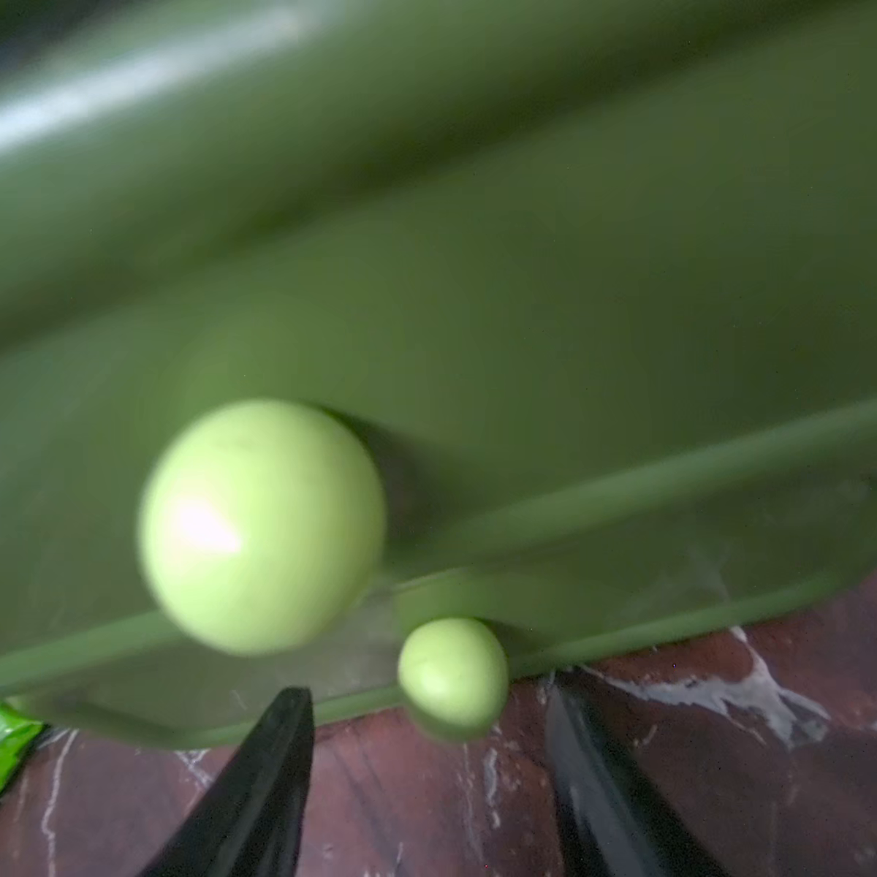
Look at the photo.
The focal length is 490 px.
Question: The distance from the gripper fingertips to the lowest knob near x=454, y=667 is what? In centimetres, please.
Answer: 1.2 centimetres.

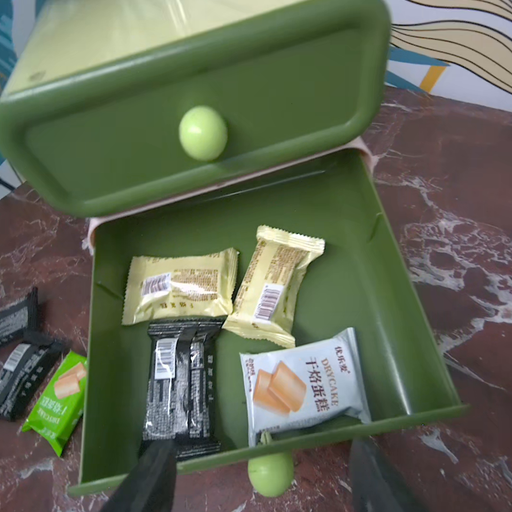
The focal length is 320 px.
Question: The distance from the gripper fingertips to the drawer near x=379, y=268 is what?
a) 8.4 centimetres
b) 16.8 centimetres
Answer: b

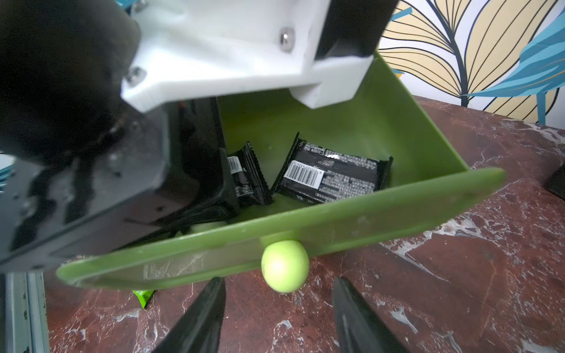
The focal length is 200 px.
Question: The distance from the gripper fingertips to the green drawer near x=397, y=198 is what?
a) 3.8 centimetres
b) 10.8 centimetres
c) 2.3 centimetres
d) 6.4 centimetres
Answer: d

